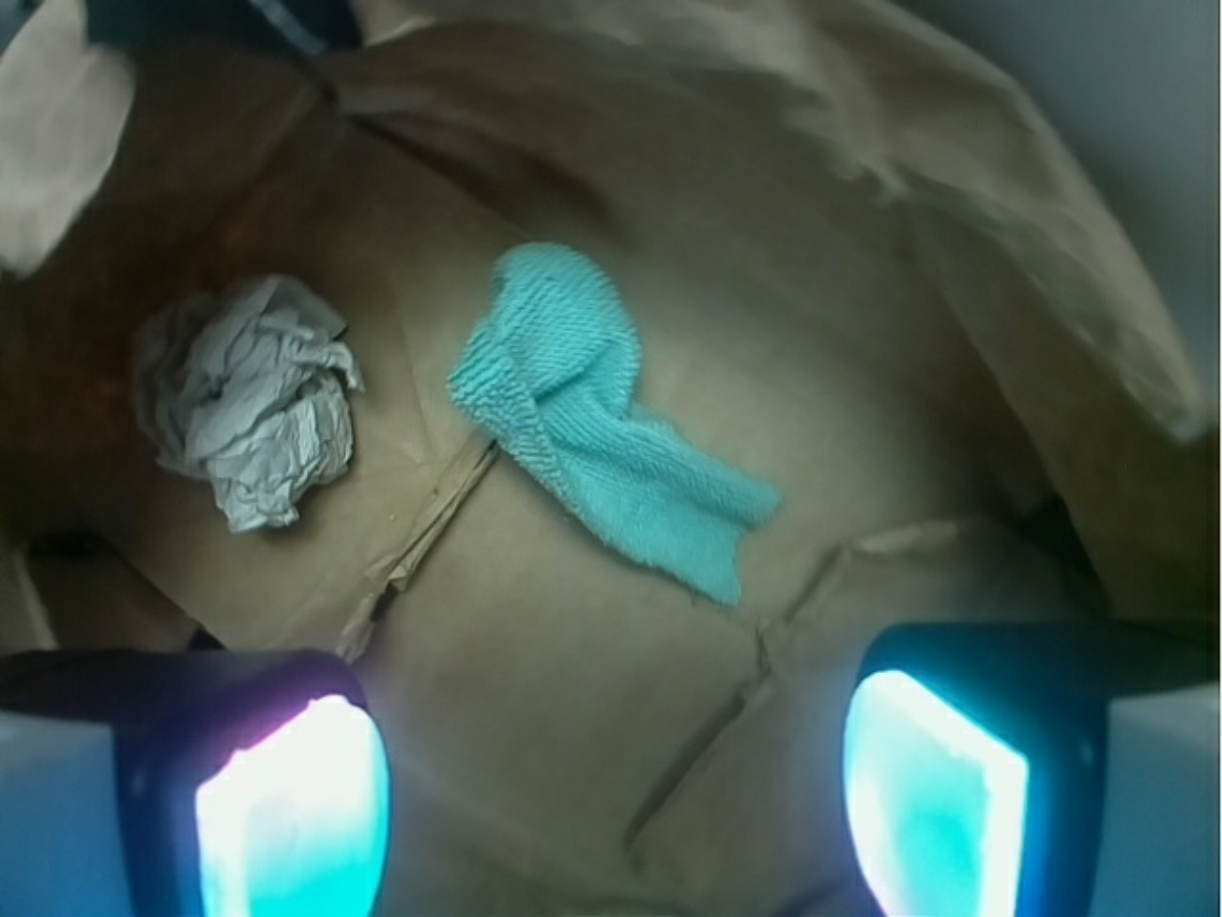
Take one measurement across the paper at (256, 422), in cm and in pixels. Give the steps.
Actual size ≈ 6.1 cm
Edges: (217, 299), (290, 524)
Size in pixels = sqrt((290 - 217)^2 + (524 - 299)^2) = 237 px
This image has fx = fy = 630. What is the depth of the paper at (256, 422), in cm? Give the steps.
Distance = focal length * actual size / size in pixels = 630 * 6.1 / 237 = 16.2 cm
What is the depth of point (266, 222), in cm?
18.0
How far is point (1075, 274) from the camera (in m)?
0.088
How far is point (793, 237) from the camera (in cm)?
16.2
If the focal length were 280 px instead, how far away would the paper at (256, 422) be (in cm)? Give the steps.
Distance = focal length * actual size / size in pixels = 280 * 6.1 / 237 = 7.2 cm
